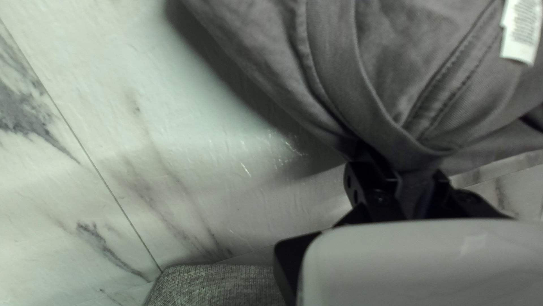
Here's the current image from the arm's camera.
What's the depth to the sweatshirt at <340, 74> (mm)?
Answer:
115 mm
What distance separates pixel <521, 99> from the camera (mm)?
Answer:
126 mm
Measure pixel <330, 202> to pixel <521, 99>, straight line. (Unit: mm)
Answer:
123 mm
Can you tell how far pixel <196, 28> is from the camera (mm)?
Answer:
156 mm
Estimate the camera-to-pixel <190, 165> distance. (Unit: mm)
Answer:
190 mm
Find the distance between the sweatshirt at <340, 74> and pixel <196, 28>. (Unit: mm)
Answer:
84 mm
